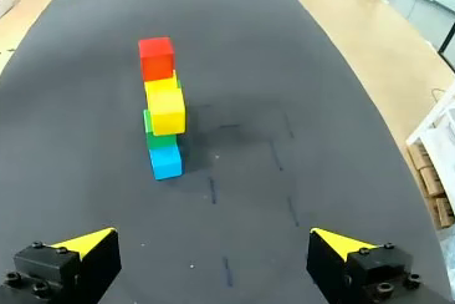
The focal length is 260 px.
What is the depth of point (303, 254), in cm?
24.6
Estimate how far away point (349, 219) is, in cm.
27.2
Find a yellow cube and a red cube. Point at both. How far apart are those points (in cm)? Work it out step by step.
Yellow cube: at (167, 105), depth ≈ 22.8 cm
Red cube: at (156, 52), depth ≈ 22.7 cm
Difference in the image plane ≈ 5.1 cm
Depth difference = 22.8 - 22.7 = 0.1 cm
Distance = √(difference in the image plane² + depth difference²) = √(5.1² + 0.1²) = 5.1 cm
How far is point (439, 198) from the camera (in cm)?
107.9
